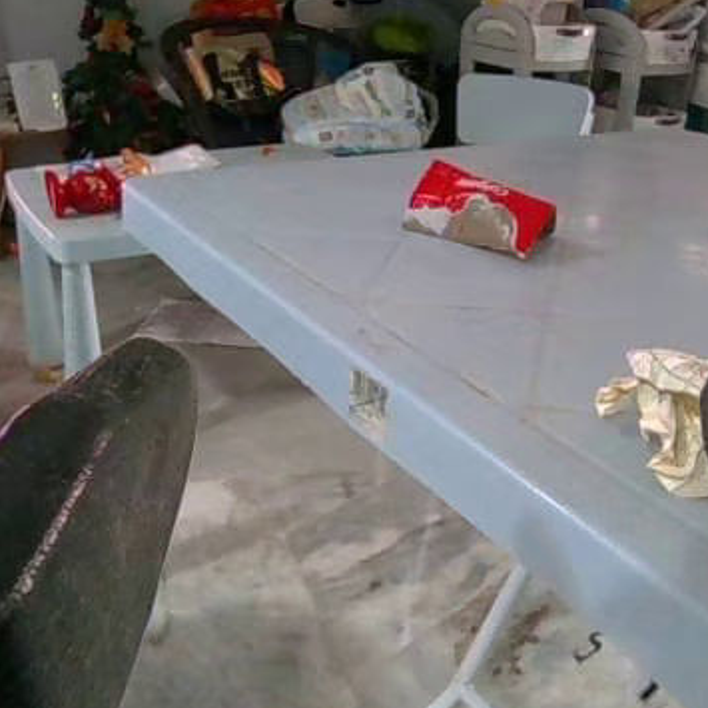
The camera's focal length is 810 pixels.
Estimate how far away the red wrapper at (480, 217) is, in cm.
57.7
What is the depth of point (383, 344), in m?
0.417
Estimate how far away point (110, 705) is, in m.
0.073
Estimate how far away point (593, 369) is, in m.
0.402
